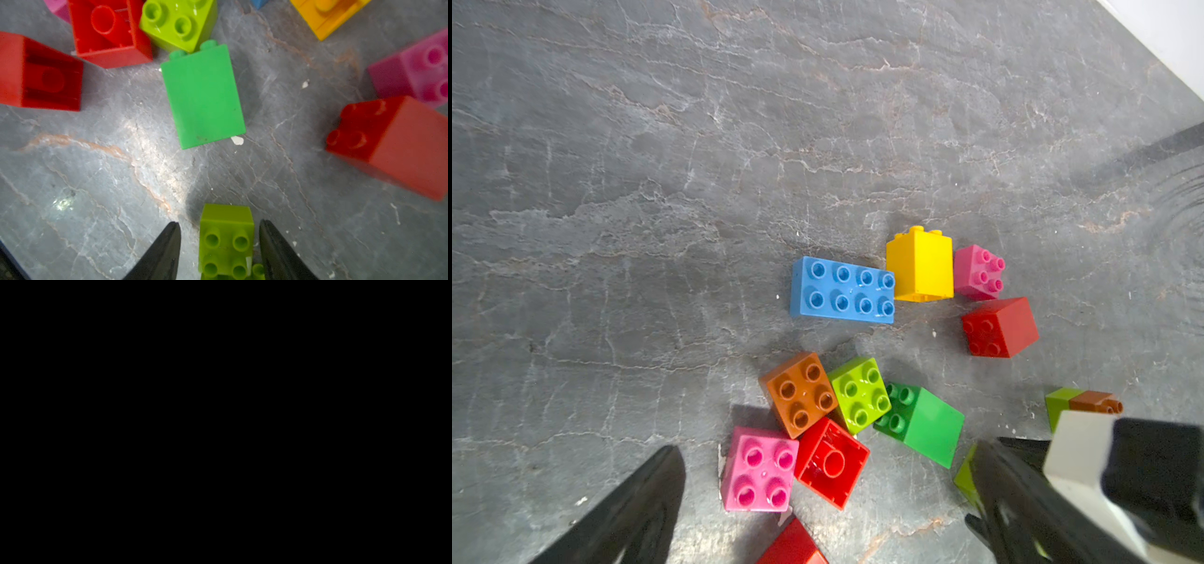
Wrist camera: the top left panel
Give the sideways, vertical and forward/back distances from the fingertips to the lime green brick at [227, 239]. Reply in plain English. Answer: 0.1 inches to the right, 0.0 inches down and 0.2 inches back from the fingertips.
